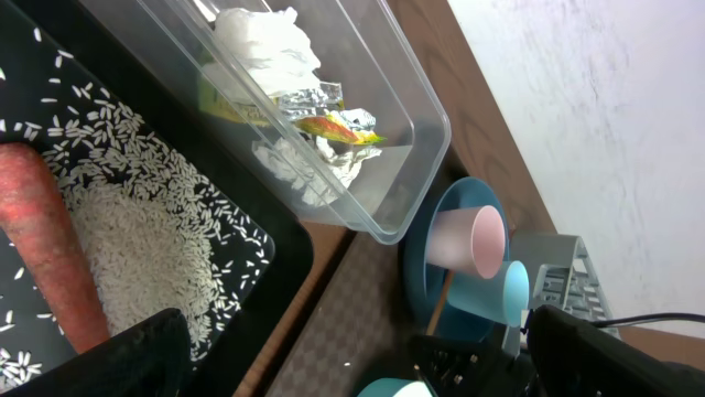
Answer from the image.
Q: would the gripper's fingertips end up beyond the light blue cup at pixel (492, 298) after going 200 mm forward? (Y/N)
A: N
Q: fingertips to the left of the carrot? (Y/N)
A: N
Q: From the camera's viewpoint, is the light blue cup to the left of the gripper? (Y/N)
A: N
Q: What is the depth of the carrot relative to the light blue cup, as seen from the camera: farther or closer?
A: closer
